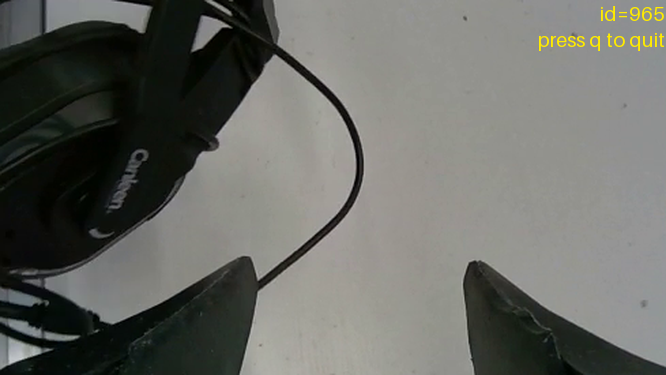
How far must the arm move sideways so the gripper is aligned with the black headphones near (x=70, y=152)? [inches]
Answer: left 3.4
